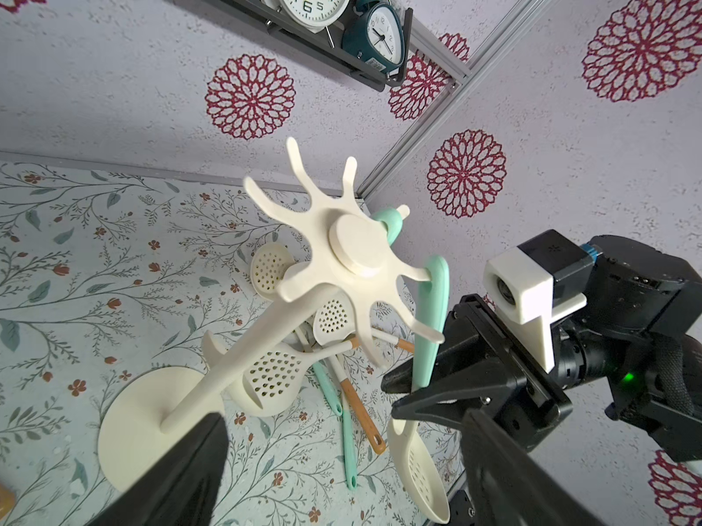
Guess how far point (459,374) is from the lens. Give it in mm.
From the lens, point (459,374) is about 199 millimeters away.
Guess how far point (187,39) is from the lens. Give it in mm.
From the lens, point (187,39) is about 425 millimeters away.
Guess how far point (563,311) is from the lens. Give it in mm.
From the lens, point (563,311) is about 169 millimeters away.
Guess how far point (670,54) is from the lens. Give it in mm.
From the lens, point (670,54) is about 494 millimeters away.
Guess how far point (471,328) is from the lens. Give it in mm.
From the lens, point (471,328) is about 217 millimeters away.
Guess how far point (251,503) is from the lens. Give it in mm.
From the lens, point (251,503) is about 391 millimeters away.
